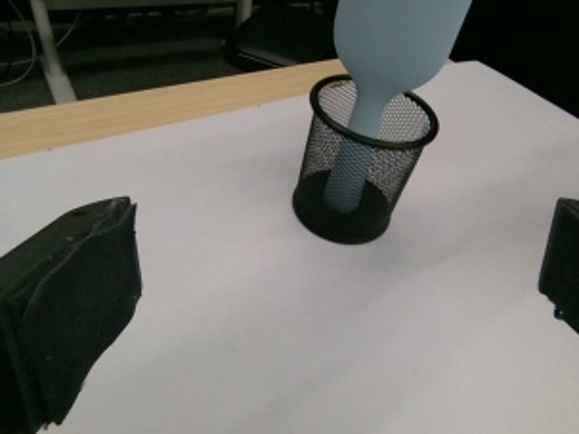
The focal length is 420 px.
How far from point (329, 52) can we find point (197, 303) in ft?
2.882

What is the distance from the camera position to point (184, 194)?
0.337 m

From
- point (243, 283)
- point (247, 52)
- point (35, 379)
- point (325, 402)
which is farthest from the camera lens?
point (247, 52)

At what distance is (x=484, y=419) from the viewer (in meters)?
0.239

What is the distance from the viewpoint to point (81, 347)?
73mm

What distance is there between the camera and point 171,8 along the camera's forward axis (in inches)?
80.97

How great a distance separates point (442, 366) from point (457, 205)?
0.542 feet

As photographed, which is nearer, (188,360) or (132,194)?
(188,360)

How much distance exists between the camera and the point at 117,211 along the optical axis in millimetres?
86

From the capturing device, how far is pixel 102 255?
0.079 meters

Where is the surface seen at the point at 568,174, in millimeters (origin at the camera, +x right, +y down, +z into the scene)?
(308, -46, 437)

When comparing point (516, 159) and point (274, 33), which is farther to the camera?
point (274, 33)

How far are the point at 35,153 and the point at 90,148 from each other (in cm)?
4.1

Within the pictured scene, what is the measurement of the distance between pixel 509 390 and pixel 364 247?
0.136 meters

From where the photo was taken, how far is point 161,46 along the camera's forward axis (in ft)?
6.121

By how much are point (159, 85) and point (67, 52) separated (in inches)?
16.64

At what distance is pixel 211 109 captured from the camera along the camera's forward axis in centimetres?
46.3

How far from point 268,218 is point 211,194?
5.2 cm

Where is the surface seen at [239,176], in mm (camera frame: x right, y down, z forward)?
(-42, -35, 361)

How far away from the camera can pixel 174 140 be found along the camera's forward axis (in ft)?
1.259

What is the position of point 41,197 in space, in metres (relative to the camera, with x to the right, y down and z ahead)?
(-0.182, -0.014, 0.313)

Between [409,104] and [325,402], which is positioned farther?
[409,104]

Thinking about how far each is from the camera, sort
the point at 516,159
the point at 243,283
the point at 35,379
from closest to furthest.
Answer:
the point at 35,379 → the point at 243,283 → the point at 516,159
